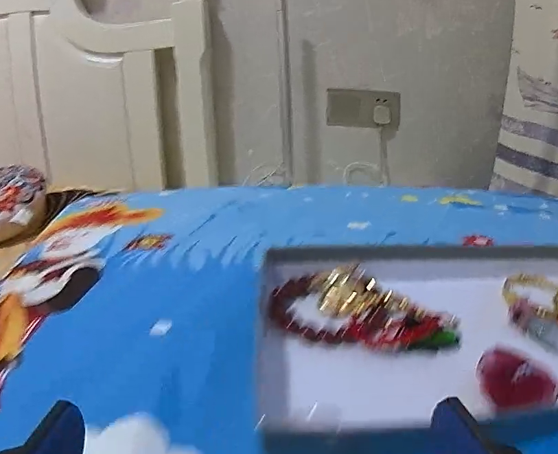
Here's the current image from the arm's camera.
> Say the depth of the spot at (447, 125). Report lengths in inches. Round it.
approximately 38 inches
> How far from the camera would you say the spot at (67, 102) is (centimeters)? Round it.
approximately 92 centimeters
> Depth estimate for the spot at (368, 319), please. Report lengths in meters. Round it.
approximately 0.26 meters
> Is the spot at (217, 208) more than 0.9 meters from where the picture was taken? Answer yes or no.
no
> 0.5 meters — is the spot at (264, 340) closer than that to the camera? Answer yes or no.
yes
